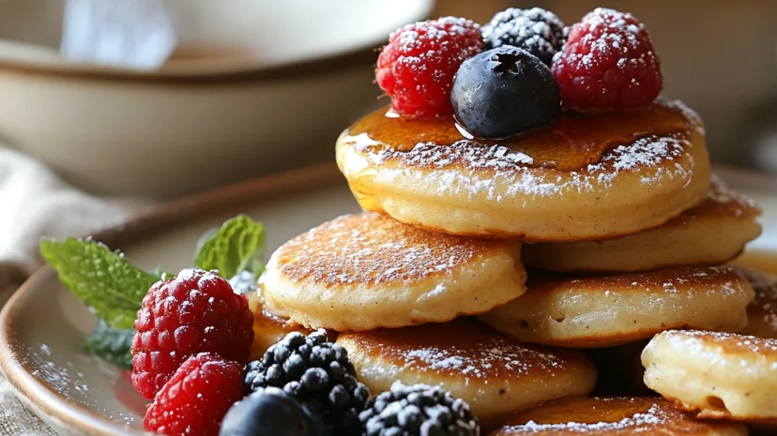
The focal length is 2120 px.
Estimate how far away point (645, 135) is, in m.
0.390
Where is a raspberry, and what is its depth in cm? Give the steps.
Location: (188, 326)
Endpoints: (133, 362), (242, 293)
Size in the image = sqrt((242 - 133)^2 + (362 - 293)^2) = 129 px
Physical size: about 2.3 cm
Depth = focal length * physical size / size in the image = 2120 * 2.3 / 129 = 37.8 cm
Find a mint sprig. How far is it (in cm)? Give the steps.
Location: (134, 282)
Endpoints: (75, 295), (266, 240)
Size in the image = sqrt((266 - 75)^2 + (295 - 240)^2) = 199 px
Physical size: about 3.8 cm
Depth = focal length * physical size / size in the image = 2120 * 3.8 / 199 = 40.5 cm
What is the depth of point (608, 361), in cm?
38.9
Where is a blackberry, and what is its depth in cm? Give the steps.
Location: (313, 380)
Endpoints: (268, 349), (360, 412)
Size in the image = sqrt((360 - 268)^2 + (412 - 349)^2) = 112 px
Physical size: about 1.9 cm
Depth = focal length * physical size / size in the image = 2120 * 1.9 / 112 = 36.0 cm
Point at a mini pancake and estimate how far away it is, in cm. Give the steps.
Location: (532, 172)
Endpoints: (345, 175), (708, 172)
Size in the image = sqrt((708 - 345)^2 + (175 - 172)^2) = 363 px
Physical size: about 6.5 cm
Depth = focal length * physical size / size in the image = 2120 * 6.5 / 363 = 38.0 cm
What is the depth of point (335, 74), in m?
0.535
